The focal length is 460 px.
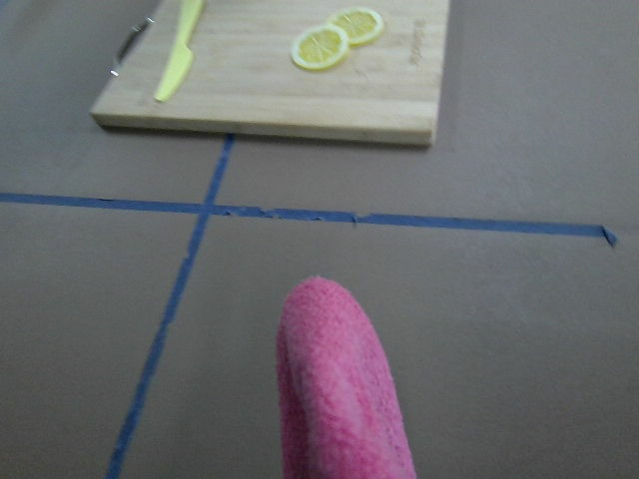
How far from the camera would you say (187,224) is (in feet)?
1.250

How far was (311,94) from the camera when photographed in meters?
0.423

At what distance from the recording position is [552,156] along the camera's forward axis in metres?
0.372

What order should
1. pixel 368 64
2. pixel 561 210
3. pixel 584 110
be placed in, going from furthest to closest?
1. pixel 368 64
2. pixel 584 110
3. pixel 561 210

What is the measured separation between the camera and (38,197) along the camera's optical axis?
0.417m

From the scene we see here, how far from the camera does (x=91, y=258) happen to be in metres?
0.374

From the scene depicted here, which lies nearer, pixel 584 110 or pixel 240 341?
pixel 240 341

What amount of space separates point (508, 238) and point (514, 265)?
2.3 centimetres

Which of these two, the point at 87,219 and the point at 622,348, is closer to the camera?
the point at 622,348

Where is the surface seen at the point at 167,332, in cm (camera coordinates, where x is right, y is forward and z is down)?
(-11.1, 33.3, 6.8)

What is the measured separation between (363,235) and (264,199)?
9.1cm

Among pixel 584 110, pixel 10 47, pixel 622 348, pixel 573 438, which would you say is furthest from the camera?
pixel 10 47

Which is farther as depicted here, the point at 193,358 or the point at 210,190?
the point at 210,190

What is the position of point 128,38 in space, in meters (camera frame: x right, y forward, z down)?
(-0.219, 0.524, -0.227)

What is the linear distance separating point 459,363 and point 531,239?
11.0cm

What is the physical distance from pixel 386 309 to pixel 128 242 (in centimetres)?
21.6

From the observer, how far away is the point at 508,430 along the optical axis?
0.273 meters

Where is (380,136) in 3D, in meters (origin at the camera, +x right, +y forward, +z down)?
(0.052, 0.396, -0.087)

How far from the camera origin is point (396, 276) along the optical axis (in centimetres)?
33.3

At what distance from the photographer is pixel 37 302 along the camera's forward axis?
0.359m

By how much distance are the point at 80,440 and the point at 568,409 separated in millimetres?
307

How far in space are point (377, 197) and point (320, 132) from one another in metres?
0.082

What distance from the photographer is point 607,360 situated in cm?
28.7
